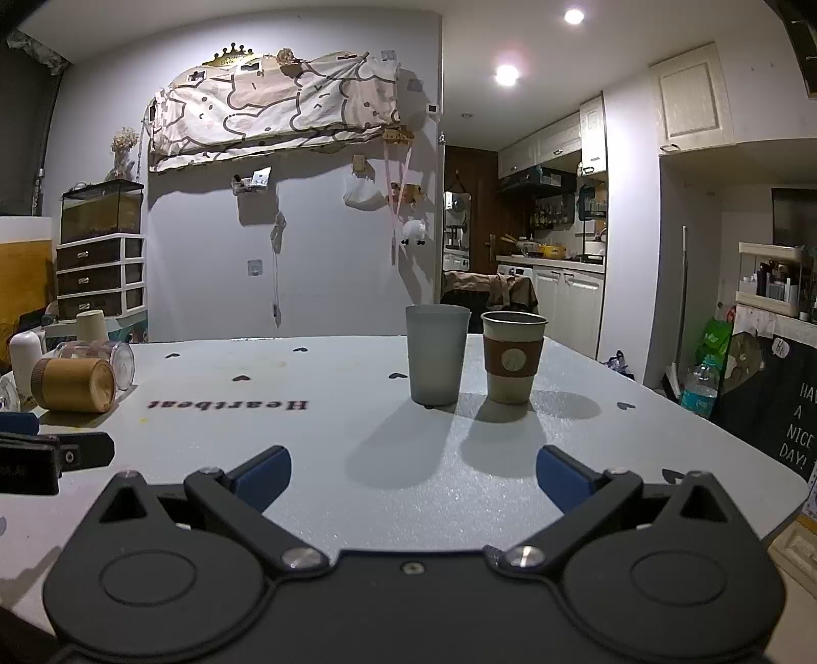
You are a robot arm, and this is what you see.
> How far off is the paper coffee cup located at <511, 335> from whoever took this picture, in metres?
0.433 metres
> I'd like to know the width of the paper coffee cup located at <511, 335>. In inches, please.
2.7 inches
